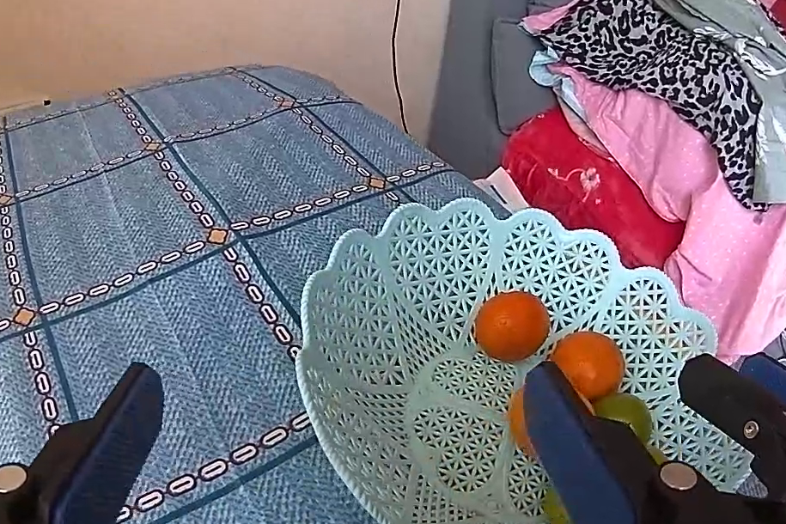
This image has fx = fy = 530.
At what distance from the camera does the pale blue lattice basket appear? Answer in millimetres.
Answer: 238
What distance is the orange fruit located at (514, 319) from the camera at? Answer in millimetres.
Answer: 247
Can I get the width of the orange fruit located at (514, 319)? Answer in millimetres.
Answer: 37
